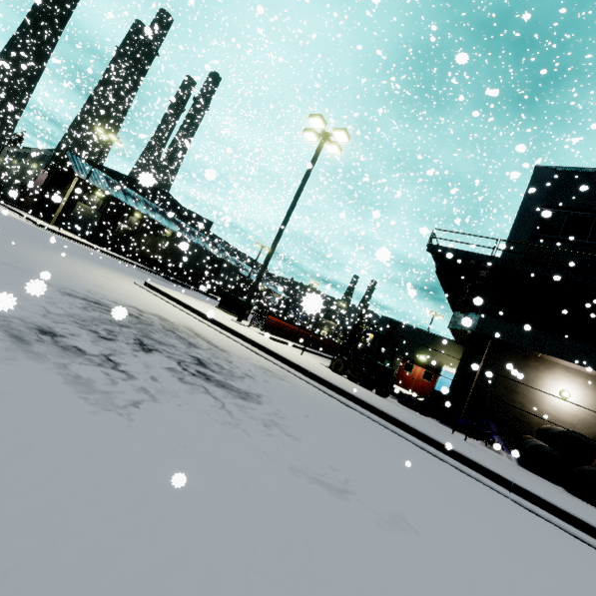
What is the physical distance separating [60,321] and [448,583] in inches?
201

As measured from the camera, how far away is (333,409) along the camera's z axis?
21.9ft

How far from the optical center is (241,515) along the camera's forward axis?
2.13m

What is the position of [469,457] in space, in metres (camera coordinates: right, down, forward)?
(3.54, 3.28, 6.61)

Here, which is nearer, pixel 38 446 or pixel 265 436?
pixel 38 446

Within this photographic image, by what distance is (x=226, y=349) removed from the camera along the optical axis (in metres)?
8.04

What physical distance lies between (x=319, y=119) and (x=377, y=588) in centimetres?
1558

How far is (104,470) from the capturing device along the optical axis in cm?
198

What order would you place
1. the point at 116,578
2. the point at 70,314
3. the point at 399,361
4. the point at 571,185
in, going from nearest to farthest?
1. the point at 116,578
2. the point at 70,314
3. the point at 571,185
4. the point at 399,361

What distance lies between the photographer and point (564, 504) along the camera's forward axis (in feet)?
20.2

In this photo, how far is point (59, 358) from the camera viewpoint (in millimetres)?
3247

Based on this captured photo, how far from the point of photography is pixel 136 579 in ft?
4.66

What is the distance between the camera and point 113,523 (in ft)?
5.36

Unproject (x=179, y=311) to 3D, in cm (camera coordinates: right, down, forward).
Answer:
(-421, 49, 1139)

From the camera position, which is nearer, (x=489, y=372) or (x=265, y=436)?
(x=265, y=436)

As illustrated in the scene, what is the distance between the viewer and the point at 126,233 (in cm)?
3940

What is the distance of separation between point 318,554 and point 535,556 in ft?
10.8

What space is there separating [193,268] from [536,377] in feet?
95.6

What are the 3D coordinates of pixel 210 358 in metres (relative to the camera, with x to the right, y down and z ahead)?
(-1.70, 1.18, 6.24)

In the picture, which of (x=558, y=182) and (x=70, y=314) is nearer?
(x=70, y=314)

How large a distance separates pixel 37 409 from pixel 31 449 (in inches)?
19.1

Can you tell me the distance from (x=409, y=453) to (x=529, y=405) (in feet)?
43.6

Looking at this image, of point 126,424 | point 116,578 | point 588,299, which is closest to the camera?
point 116,578
